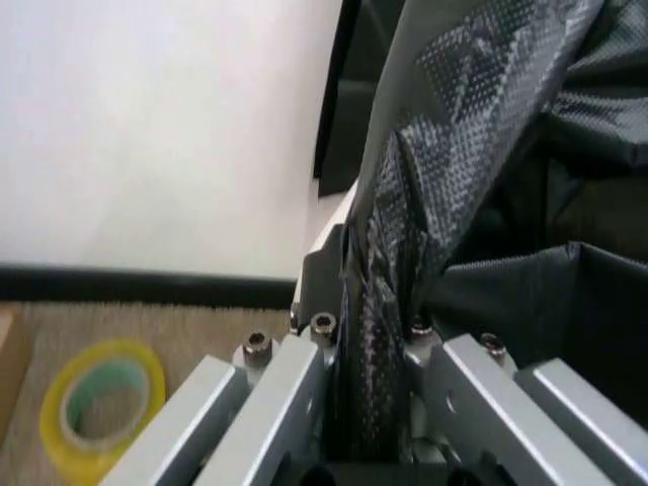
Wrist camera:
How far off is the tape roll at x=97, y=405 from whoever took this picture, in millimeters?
Approximately 401 mm

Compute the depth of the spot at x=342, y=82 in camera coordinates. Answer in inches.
Approximately 14 in

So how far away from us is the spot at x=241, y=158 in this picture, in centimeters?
Approximately 42 cm

